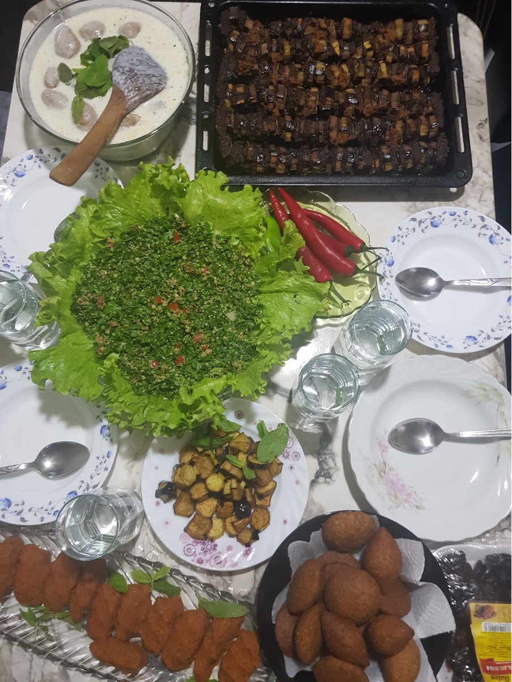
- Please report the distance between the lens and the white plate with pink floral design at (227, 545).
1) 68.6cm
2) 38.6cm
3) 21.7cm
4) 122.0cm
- 1
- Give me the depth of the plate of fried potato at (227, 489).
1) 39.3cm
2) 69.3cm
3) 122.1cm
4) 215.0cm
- 2
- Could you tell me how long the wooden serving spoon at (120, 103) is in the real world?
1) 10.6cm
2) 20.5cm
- 2
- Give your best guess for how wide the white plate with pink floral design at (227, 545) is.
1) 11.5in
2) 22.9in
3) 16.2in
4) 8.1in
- 4
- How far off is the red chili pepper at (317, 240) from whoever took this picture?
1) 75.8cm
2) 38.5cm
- 1
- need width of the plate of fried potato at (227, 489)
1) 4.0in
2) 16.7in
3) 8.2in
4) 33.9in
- 3
